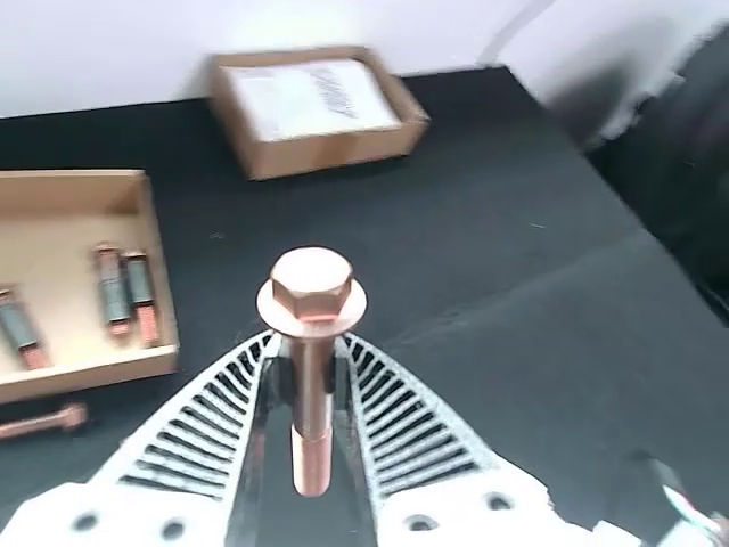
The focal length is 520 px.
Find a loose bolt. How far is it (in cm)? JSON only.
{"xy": [41, 421], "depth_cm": 32.4}
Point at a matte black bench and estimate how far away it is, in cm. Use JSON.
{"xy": [512, 252], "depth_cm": 55.8}
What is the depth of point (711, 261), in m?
0.801
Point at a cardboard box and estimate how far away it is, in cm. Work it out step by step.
Position in the image: (157, 274)
Edge pixels: (86, 170), (89, 388)
Apparent size = √((89 − 86)² + (388 − 170)²) = 218 px
True size ≈ 15.5 cm
Distance from the camera = focal length × true size / apparent size = 520 × 15.5 / 218 = 37.0 cm
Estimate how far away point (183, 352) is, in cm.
38.0
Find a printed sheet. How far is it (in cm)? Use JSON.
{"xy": [308, 97], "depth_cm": 51.8}
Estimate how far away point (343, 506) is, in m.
0.365
